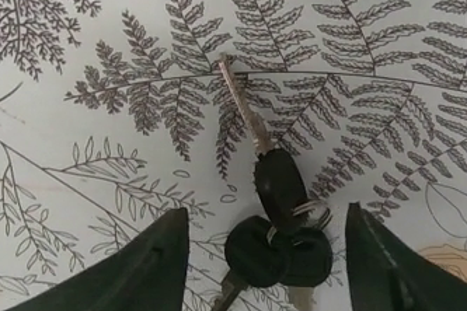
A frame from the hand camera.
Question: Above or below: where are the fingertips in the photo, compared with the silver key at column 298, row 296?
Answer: Above

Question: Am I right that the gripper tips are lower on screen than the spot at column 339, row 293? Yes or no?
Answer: No

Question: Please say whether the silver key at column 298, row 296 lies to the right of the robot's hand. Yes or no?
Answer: Yes

